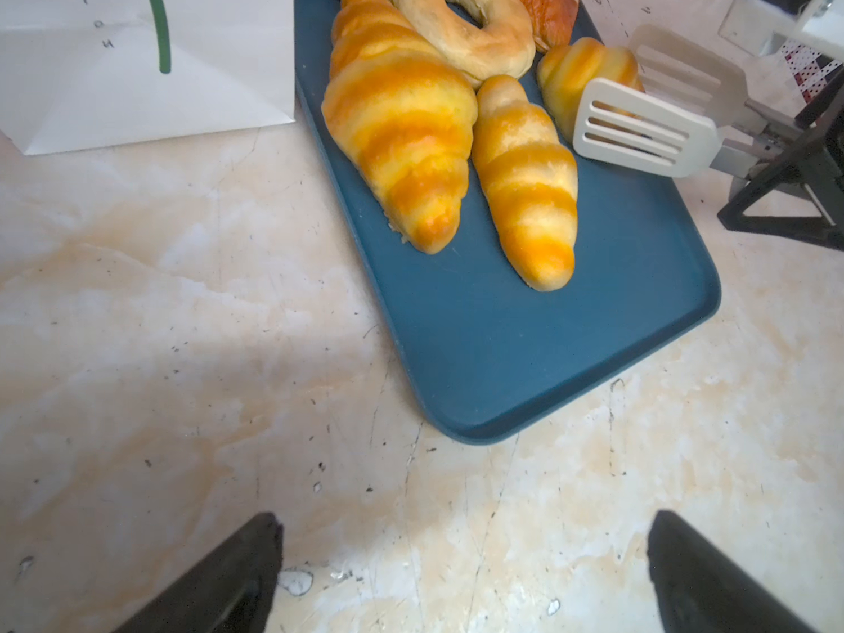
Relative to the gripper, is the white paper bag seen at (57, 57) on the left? Yes.
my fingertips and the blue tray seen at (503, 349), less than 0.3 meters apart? Yes.
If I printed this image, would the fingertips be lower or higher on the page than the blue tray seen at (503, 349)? Lower.
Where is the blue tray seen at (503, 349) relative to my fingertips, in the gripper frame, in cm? 2.5 centimeters right, then 2.5 centimeters down, then 12.6 centimeters forward.
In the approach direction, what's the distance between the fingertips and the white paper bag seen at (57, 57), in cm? Roughly 9.4 centimeters.
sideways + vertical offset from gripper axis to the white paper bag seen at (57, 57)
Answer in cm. 13.8 centimeters left, then 10.4 centimeters up.
